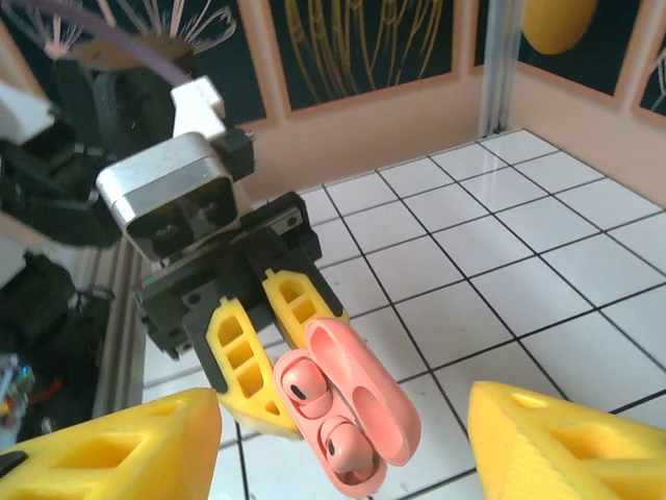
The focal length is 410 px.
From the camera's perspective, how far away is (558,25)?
0.631 metres

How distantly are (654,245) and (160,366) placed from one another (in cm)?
61.4

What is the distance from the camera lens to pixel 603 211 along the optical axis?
1.850 feet

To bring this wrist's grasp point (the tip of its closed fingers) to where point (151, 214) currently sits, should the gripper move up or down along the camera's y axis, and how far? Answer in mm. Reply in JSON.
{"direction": "up", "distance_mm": 48}

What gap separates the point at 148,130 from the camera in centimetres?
22.3

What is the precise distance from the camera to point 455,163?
719mm

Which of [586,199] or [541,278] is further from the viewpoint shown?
[586,199]

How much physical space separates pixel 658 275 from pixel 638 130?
0.216 m

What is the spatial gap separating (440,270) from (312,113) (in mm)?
378

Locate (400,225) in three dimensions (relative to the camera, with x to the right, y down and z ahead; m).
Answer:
(0.099, -0.042, 0.606)

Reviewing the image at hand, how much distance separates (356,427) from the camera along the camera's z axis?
0.147 meters

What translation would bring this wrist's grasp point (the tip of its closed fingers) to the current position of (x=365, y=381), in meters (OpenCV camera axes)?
(0.009, 0.009, 0.049)

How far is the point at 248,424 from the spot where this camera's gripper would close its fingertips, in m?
0.092

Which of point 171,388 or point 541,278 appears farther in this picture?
point 541,278

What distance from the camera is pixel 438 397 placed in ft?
1.301

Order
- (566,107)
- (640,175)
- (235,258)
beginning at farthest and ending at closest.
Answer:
1. (566,107)
2. (640,175)
3. (235,258)

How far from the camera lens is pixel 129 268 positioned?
62.4 cm

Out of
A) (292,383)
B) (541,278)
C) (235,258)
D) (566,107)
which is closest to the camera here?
(292,383)

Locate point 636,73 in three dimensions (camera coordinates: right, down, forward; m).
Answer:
(0.400, -0.238, 0.536)

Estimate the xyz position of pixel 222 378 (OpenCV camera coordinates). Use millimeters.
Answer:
(-46, 51, 170)

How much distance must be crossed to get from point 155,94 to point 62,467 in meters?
0.195

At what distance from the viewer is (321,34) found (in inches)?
25.78

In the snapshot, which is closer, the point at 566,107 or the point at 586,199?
the point at 586,199

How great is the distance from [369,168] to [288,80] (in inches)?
9.15

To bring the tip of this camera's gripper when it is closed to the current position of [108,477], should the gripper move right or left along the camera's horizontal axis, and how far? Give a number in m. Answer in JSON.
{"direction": "left", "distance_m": 0.033}

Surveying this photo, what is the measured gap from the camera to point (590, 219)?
55.7cm

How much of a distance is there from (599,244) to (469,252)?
16.1cm
